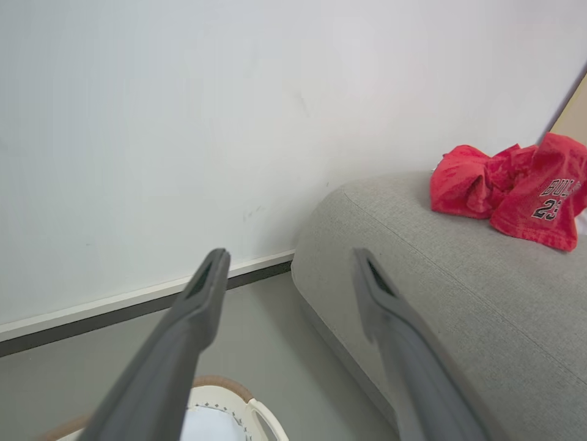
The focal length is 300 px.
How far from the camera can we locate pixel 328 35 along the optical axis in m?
0.51

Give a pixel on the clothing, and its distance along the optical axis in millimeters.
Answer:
(520, 190), 415 millimeters

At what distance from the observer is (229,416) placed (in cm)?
39.2

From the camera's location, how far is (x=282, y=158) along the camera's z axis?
0.59m

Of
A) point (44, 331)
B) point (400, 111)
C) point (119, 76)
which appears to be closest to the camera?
point (119, 76)

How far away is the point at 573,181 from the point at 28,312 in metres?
0.82

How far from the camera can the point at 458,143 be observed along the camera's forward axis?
969 millimetres

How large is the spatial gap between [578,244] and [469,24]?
0.54 meters

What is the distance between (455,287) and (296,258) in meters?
0.31

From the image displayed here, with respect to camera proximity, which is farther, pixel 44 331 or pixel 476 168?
pixel 44 331

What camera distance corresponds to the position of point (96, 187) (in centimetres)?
42.1

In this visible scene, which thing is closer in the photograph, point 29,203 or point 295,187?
point 29,203

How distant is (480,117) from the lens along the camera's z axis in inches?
37.66

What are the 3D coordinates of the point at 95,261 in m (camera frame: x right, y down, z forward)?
(-0.331, 0.069, 0.480)

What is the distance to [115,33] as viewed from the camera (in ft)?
1.13

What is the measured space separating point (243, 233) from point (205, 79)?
317 millimetres

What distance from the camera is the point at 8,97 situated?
0.32 meters

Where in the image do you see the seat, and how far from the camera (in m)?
[471, 306], 0.365 m

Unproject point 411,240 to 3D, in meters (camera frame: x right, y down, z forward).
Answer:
(0.172, 0.029, 0.437)
